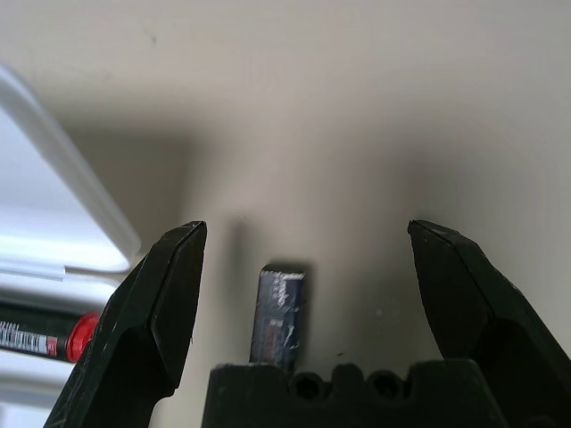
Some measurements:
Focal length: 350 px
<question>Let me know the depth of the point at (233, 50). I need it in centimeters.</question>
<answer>Around 15.5 centimeters.</answer>
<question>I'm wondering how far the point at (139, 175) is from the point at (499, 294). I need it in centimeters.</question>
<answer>Roughly 13.6 centimeters.</answer>
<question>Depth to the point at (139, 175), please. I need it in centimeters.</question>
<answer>The point at (139, 175) sits about 15.1 centimeters away.</answer>
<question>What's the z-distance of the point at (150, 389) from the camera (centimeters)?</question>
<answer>Roughly 8.2 centimeters from the viewpoint.</answer>
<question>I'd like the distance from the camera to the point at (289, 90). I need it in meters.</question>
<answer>0.150 meters, roughly.</answer>
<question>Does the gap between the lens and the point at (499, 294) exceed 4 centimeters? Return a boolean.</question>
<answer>true</answer>
